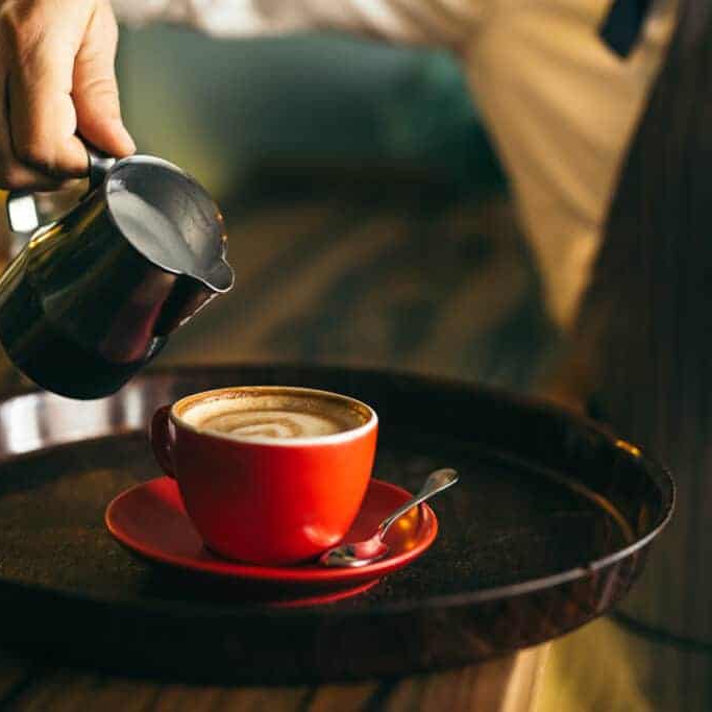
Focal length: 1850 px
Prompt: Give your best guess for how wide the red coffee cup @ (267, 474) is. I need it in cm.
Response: 9 cm, roughly.

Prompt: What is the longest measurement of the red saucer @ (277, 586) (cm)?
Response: Roughly 14 cm at its longest.

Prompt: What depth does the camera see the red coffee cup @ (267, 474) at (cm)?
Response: About 80 cm.

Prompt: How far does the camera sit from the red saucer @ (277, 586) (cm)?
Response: That's 79 cm.

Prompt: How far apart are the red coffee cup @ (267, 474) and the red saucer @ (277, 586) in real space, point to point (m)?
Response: Around 0.05 m, point to point.

